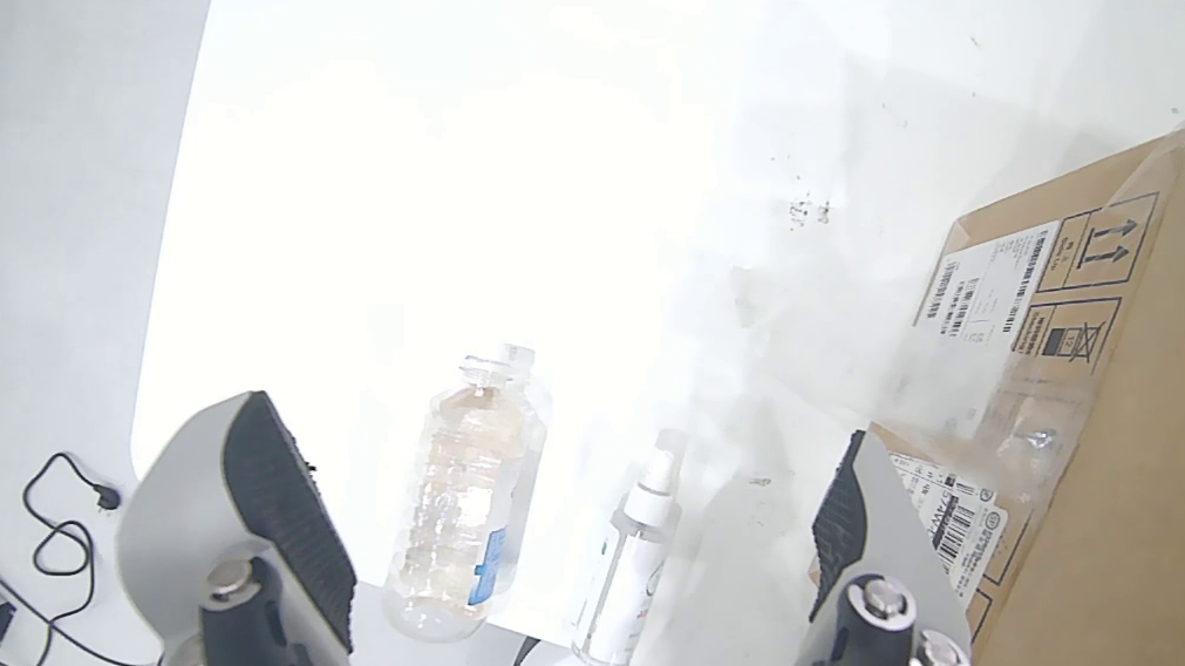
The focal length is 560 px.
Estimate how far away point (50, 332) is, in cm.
104.4
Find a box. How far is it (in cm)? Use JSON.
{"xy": [1104, 501], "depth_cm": 14.3}
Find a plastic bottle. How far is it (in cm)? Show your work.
Position in the image: (635, 539)
Edges: (600, 548), (663, 568)
Span in the image = sqrt((663 - 600)^2 + (568 - 548)^2) = 66 px
Physical span ≈ 3.9 cm
Distance = focal length * physical span / span in the image = 560 * 3.9 / 66 = 33.1 cm
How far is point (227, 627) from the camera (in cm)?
7.7
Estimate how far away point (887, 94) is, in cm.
31.6
